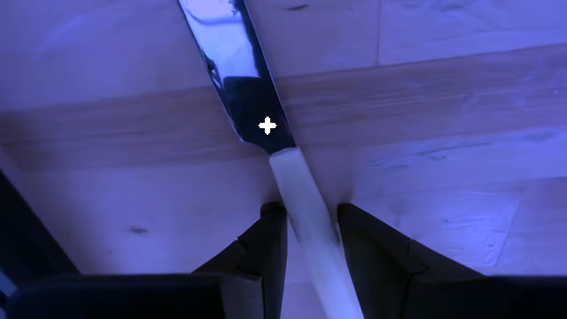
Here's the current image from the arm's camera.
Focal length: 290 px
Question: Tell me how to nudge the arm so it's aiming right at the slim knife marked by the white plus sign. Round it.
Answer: left: 2 centimetres, up: 4 centimetres

